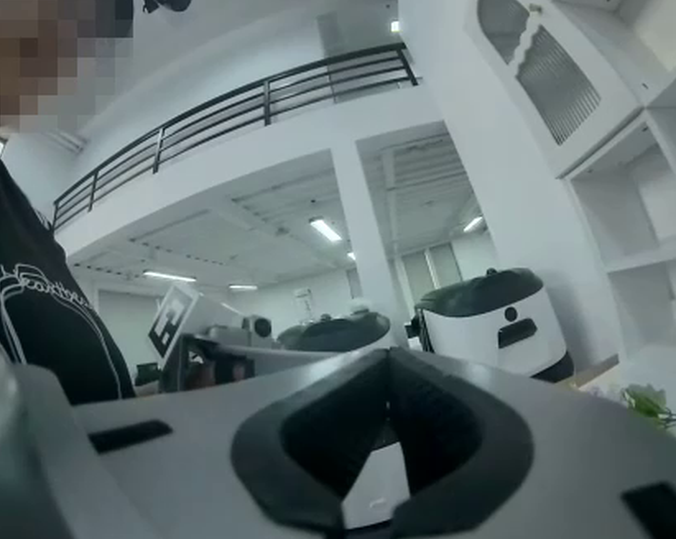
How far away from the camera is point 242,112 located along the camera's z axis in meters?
2.42

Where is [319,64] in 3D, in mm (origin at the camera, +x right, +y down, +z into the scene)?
(-303, -2265, 2273)

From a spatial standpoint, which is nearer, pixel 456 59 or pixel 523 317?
pixel 523 317

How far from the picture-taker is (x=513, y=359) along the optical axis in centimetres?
74.7

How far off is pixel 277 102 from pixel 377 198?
1.76m

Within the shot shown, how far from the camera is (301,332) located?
96.5cm

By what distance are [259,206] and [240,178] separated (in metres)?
1.09

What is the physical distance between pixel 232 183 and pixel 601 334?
2708 mm

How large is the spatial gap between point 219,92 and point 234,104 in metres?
0.57

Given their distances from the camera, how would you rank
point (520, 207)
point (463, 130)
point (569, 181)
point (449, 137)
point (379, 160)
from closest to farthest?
point (569, 181), point (520, 207), point (463, 130), point (449, 137), point (379, 160)

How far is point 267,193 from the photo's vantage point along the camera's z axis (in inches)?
114.14

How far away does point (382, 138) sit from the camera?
6.104 ft

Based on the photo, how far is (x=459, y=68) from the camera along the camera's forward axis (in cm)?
109.0

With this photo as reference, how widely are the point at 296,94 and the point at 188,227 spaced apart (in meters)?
2.40

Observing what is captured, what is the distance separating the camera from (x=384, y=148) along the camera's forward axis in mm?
2092

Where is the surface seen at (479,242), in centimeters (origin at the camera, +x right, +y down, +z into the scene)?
(283.3, -49.4, 447.3)

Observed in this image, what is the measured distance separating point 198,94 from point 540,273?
166.90 inches

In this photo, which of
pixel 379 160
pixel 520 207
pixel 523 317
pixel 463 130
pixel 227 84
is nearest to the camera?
pixel 523 317

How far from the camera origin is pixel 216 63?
9.216 ft

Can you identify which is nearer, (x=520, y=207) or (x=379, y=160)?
(x=520, y=207)

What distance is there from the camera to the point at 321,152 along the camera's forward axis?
1935 millimetres

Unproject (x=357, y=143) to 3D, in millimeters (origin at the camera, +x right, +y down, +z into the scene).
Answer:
(135, -1026, 1876)

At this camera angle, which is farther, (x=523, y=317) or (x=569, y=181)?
(x=523, y=317)
